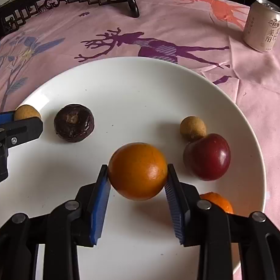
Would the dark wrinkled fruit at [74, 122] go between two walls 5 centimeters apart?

yes

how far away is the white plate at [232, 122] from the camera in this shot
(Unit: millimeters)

161 millimeters

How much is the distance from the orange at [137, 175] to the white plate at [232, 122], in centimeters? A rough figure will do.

11 centimeters

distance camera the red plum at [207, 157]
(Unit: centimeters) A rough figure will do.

13 centimeters

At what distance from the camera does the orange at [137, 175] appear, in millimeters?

99 millimeters

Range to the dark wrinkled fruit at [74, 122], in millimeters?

172 millimeters

